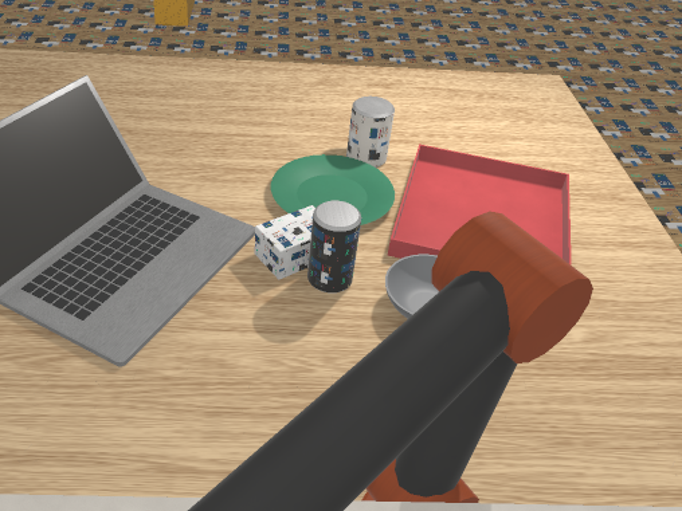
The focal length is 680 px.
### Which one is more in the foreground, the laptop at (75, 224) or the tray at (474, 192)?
Pretty sure it's the laptop.

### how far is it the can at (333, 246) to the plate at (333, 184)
That's roughly 28.4 cm.

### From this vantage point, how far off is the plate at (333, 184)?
It's about 117.9 cm away.

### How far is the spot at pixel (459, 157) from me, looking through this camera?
124.5 cm, roughly.

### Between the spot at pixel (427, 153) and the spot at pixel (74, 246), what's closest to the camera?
The closer one is the spot at pixel (74, 246).

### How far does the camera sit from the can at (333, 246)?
91.7 cm or so.

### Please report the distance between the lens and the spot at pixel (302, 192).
It's about 115.2 cm away.

